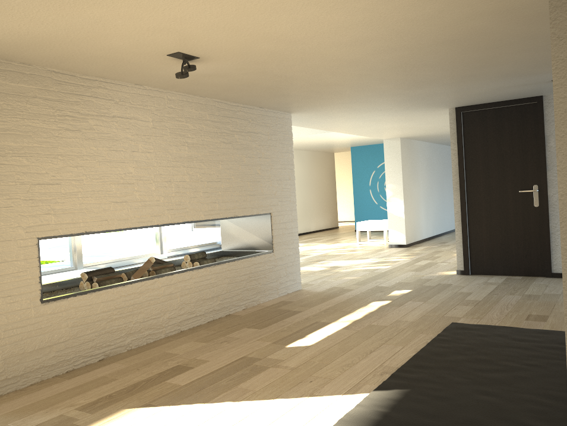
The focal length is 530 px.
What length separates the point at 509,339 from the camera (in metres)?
3.49

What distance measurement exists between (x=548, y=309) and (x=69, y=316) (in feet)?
12.0

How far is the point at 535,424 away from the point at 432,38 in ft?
7.15

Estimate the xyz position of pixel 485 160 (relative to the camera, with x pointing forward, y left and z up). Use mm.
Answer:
(5961, -2302, 601)

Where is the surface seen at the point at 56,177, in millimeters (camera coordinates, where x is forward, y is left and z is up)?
(3386, 1455, 229)

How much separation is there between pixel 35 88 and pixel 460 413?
3.03 metres

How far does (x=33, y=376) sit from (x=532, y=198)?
199 inches

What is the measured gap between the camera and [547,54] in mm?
3754

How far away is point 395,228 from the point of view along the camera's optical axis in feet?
30.9

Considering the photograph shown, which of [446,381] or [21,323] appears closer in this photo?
[446,381]

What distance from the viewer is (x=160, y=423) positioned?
8.34ft

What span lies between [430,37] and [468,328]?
80.7 inches

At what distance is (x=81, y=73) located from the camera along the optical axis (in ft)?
11.6

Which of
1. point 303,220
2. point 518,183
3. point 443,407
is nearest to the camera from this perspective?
point 443,407

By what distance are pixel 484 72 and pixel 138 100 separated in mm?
2753

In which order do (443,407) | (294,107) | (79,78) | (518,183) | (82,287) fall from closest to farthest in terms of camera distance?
(443,407) < (79,78) < (82,287) < (294,107) < (518,183)

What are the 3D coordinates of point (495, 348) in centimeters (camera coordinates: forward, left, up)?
(333, -134, -85)

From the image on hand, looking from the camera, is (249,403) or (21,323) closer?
(249,403)

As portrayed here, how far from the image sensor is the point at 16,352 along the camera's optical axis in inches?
123

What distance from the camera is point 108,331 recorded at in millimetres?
3686

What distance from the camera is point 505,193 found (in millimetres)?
5871

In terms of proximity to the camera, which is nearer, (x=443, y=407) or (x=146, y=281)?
(x=443, y=407)

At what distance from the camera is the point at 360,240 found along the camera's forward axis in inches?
411
